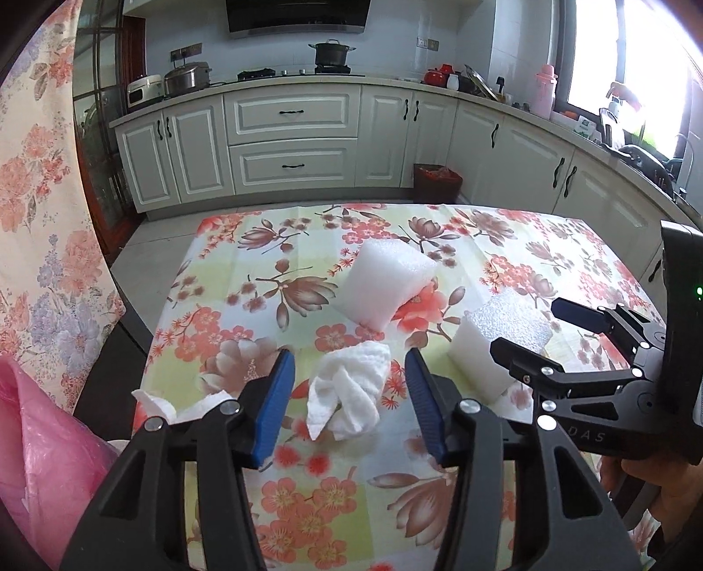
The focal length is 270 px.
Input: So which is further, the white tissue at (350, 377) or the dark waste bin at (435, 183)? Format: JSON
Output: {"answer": "dark waste bin"}
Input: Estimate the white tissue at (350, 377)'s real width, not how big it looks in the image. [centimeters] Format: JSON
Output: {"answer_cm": 4}
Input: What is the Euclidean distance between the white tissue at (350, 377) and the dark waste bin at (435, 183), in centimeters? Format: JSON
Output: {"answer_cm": 144}
